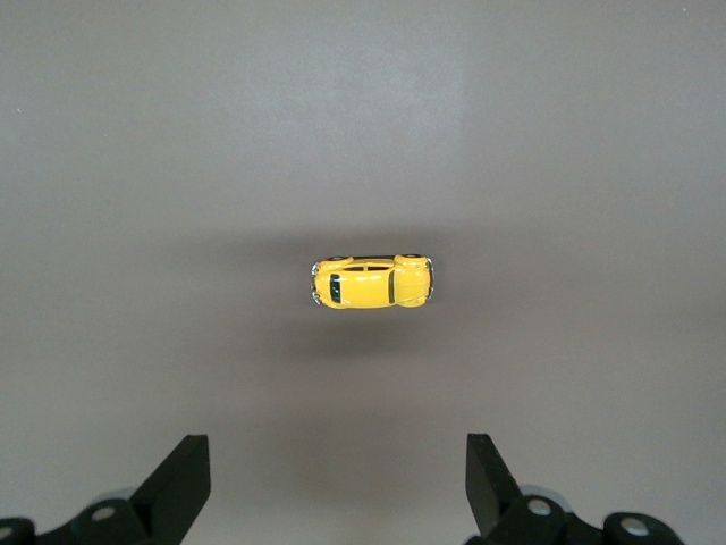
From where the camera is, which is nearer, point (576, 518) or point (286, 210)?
point (576, 518)

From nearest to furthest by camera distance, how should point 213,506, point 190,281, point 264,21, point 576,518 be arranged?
1. point 576,518
2. point 264,21
3. point 190,281
4. point 213,506

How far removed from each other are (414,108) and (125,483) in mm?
481

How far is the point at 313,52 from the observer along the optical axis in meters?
0.368

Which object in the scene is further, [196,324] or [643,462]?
[643,462]

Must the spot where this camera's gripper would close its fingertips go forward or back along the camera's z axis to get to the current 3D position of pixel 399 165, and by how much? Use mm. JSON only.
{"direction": "forward", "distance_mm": 228}

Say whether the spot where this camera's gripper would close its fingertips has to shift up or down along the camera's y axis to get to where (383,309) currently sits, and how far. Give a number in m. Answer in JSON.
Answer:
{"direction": "up", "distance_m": 0.031}

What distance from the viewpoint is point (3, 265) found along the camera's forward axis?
0.404 metres

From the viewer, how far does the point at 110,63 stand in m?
0.365

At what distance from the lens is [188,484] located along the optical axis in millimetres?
134

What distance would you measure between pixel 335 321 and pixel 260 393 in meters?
0.108

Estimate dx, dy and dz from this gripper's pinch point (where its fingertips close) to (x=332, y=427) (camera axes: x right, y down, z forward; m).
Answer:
(-0.024, 0.093, 0.291)

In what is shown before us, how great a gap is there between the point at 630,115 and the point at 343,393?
372 mm

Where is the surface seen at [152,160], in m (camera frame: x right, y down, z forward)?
(-0.189, -0.103, 0.386)

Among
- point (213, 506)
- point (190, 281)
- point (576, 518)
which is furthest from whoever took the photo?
point (213, 506)

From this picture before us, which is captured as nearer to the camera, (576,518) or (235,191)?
(576,518)

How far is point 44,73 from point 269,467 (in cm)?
42.0

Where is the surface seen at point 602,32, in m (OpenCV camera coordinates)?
(0.201, -0.208, 0.370)

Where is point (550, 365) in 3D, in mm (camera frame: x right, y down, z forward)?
(187, 89, 444)

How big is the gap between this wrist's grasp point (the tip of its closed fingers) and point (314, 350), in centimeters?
27.3

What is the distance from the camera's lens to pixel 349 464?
467 millimetres

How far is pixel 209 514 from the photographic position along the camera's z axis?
0.478 metres

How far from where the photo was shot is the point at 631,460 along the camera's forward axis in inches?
18.69

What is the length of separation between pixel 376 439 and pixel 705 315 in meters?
0.355

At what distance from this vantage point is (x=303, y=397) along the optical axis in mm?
446

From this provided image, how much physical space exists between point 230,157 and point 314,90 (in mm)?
94

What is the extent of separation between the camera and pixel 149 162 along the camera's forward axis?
38.6 cm
